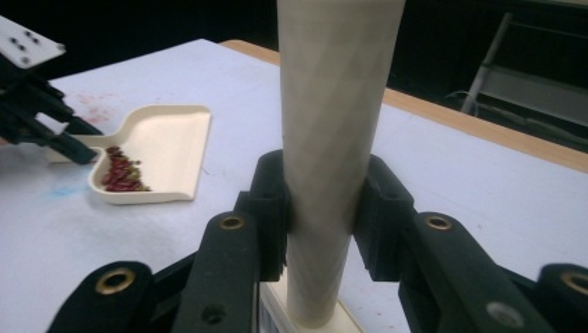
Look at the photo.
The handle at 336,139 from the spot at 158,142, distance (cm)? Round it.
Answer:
36 cm
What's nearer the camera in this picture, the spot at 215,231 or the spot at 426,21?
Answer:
the spot at 215,231
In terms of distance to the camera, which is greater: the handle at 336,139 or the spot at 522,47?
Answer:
the spot at 522,47
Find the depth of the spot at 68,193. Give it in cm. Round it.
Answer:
31 cm
